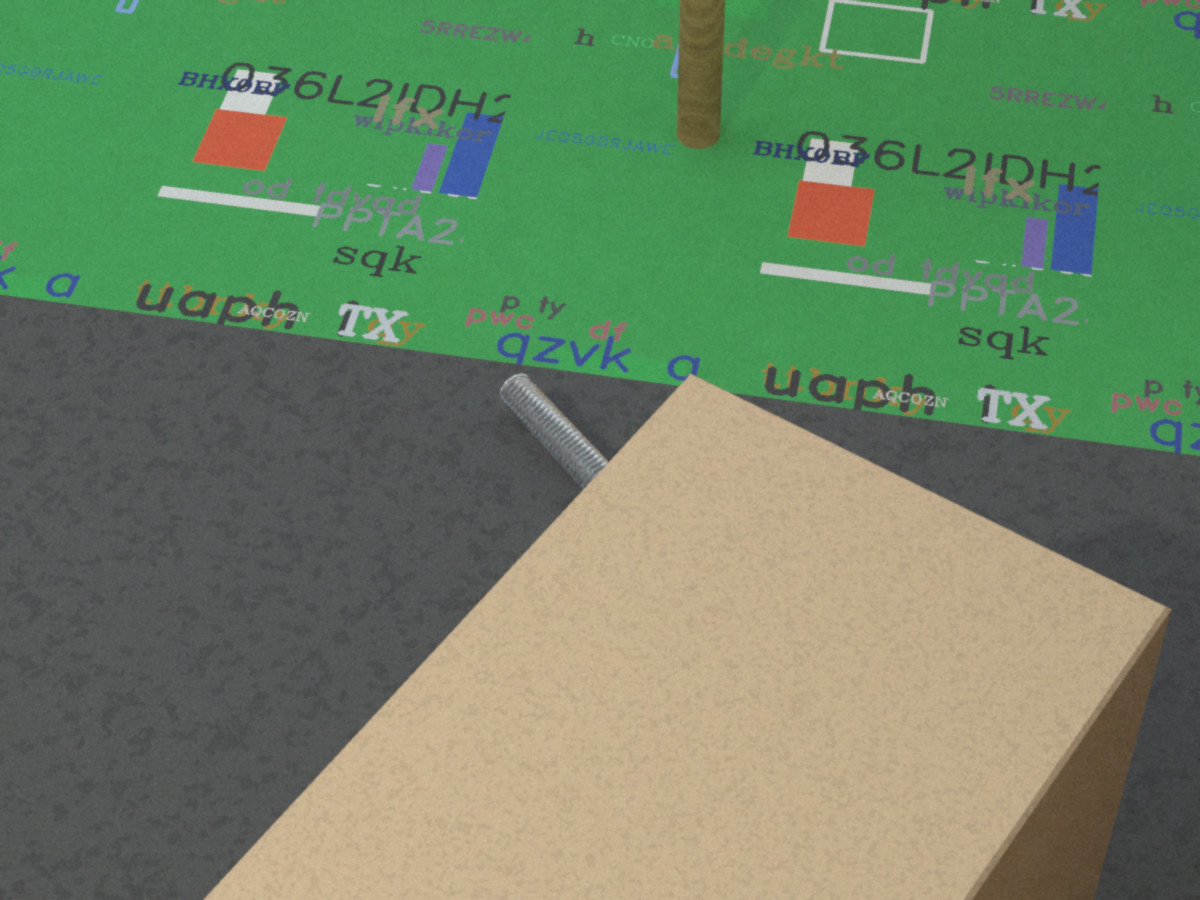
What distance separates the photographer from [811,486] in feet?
1.298

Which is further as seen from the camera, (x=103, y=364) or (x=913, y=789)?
(x=103, y=364)

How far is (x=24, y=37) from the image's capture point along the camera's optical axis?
5.418 feet

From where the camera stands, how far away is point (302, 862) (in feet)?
1.145

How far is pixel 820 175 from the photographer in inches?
61.18

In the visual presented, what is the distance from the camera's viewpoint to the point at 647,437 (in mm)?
403

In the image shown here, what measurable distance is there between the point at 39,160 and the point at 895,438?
1141 millimetres

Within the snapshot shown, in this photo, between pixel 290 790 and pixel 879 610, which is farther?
pixel 290 790

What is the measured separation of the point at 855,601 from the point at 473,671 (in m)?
0.060

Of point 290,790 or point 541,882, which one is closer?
point 541,882

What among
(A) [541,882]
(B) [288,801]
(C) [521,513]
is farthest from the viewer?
(C) [521,513]

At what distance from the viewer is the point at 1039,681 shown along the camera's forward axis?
1.212 ft

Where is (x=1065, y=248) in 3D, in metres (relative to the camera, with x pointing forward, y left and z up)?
(1.508, -0.285, 0.123)

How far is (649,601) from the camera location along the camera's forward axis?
0.380 meters

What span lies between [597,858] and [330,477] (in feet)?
0.604

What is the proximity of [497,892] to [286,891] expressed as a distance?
0.030 metres

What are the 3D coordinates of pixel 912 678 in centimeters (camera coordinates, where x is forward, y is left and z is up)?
(37.0, -4.7, -3.4)

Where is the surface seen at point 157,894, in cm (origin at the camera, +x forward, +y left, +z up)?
(44.9, 8.1, -8.1)

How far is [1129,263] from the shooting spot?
4.917 feet

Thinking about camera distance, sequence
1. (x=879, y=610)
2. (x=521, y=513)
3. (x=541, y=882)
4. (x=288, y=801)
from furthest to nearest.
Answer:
(x=521, y=513)
(x=288, y=801)
(x=879, y=610)
(x=541, y=882)

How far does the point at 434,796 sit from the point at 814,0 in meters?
1.374

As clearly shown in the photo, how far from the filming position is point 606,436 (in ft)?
1.719

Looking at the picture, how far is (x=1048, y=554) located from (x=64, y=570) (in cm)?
21.2
